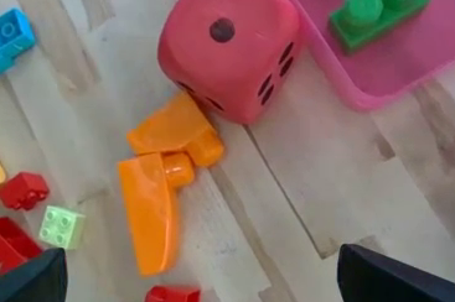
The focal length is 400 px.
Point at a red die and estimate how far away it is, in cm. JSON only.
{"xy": [229, 40], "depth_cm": 26.6}
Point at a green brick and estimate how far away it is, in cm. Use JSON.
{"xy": [61, 225], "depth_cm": 35.8}
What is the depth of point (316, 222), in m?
0.318
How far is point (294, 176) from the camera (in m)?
0.325
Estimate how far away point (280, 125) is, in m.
0.330
